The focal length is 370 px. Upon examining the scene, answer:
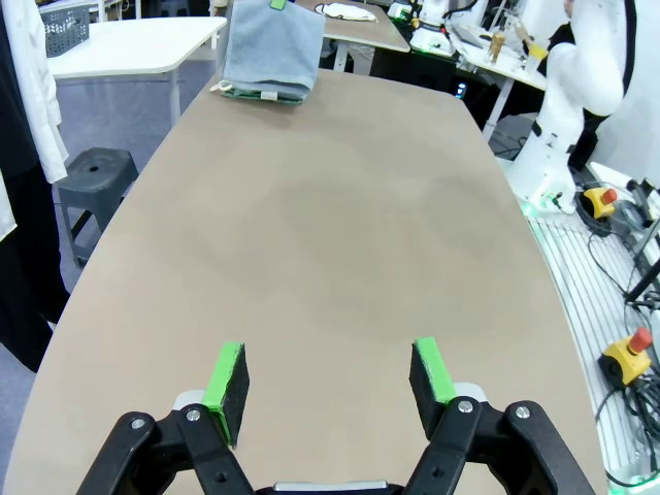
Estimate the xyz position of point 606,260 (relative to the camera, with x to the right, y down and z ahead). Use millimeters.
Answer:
(701, 16, 759)

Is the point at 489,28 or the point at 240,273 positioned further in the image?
the point at 489,28

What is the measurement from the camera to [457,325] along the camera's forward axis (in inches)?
15.53

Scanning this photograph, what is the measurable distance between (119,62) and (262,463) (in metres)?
0.98

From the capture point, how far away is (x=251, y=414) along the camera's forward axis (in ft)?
0.97

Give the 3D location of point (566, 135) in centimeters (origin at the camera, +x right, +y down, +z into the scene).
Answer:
(53.3, -26.5, 69.1)

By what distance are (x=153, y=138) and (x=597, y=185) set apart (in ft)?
7.42

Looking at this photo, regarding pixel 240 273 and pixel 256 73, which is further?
pixel 256 73

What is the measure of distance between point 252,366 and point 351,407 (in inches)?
3.83

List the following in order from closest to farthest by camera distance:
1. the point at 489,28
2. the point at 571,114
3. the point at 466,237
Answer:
the point at 466,237
the point at 571,114
the point at 489,28

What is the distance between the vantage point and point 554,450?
74 mm

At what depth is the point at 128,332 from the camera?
32.5cm

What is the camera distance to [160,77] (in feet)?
8.72

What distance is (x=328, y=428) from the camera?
29.9cm

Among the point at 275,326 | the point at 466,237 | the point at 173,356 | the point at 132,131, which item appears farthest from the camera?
the point at 132,131

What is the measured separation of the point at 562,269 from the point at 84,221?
5.551ft

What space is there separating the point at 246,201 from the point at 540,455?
0.45 m

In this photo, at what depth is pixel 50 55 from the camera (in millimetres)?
812

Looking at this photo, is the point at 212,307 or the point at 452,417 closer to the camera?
the point at 452,417

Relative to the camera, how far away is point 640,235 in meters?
0.81

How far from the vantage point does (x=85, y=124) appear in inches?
82.19

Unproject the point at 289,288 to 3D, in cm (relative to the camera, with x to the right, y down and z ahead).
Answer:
(-4.2, 3.6, 39.5)

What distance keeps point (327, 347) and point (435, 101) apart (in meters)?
0.70
